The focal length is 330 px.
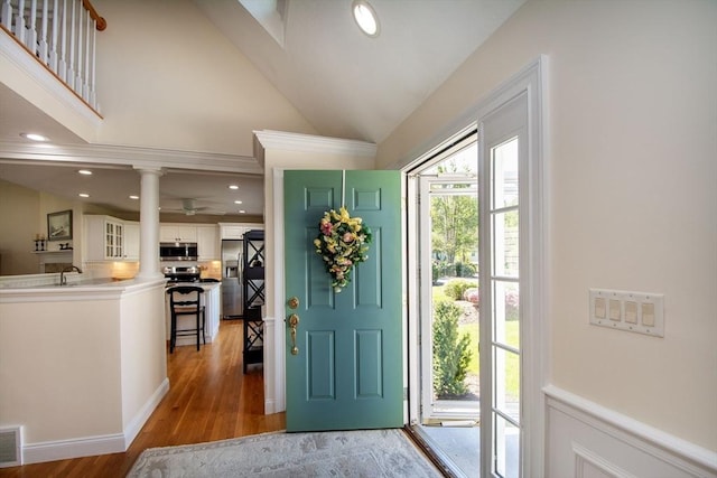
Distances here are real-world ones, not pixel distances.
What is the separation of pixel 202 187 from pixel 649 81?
15.6 feet

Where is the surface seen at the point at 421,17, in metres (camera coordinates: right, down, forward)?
(0.31, -1.08, 1.63)

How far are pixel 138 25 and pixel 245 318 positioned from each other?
309 cm

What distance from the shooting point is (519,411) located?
54.9 inches

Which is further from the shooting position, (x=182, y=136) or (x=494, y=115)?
(x=182, y=136)

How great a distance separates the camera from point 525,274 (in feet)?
4.23

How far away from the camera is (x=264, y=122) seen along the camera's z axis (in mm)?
3375

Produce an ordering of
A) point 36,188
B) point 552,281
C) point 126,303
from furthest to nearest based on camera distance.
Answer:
point 36,188 > point 126,303 > point 552,281

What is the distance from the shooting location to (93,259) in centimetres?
579

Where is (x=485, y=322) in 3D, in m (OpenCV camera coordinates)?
(0.61, 0.40, 1.60)

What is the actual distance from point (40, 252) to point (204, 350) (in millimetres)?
3298

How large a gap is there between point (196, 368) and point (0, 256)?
4.03 metres

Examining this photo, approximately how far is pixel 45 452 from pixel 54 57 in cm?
273

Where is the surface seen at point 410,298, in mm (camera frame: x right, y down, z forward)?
(412, 469, 2641)

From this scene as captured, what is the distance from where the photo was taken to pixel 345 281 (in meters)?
2.44

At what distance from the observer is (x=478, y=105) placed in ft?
5.12

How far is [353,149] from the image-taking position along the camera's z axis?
9.73ft

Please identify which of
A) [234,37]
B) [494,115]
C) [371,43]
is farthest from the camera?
[234,37]

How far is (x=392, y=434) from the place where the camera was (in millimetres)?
2457

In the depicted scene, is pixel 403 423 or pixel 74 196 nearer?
pixel 403 423

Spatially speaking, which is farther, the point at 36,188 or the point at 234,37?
the point at 36,188

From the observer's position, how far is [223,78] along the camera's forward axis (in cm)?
328

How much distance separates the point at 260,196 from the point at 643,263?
5118 mm
